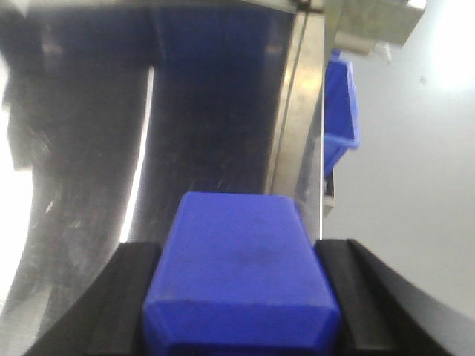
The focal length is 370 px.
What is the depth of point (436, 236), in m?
1.29
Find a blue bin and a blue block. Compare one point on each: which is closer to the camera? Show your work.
Blue bin: pixel (342, 126), depth ~ 111.2 cm
Blue block: pixel (240, 287), depth ~ 7.7 cm
Comparison: 7.7 < 111.2
Closer to the camera: blue block
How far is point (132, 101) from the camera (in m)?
0.41
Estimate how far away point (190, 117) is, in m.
0.40
